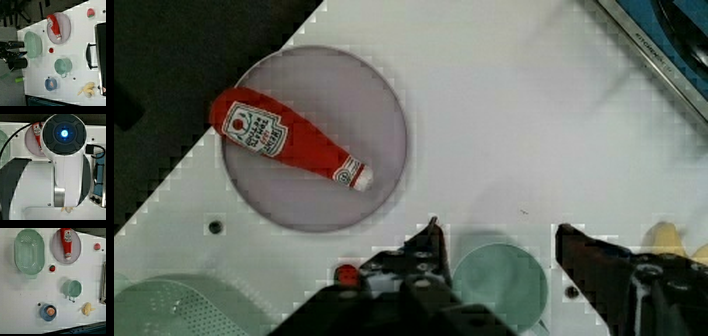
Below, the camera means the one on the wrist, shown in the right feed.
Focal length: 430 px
For this image, determine the depth of the spot at (460, 21). Round it.
Answer: approx. 61 cm
Say the depth of the spot at (662, 149). Round it.
Answer: approx. 62 cm
how far away is the spot at (634, 202) from the camera in this shot
Round it.
Answer: approx. 62 cm
Estimate the camera's range to the spot at (647, 105). Round it.
Answer: approx. 62 cm
Is the spot at (341, 241) at less than 100 cm from the camera?
Answer: yes
Could you estimate how far the spot at (530, 240) is from the camera? Round it.
Answer: approx. 61 cm
how far apart the spot at (647, 105) and the spot at (341, 241)
Round it.
Answer: approx. 47 cm
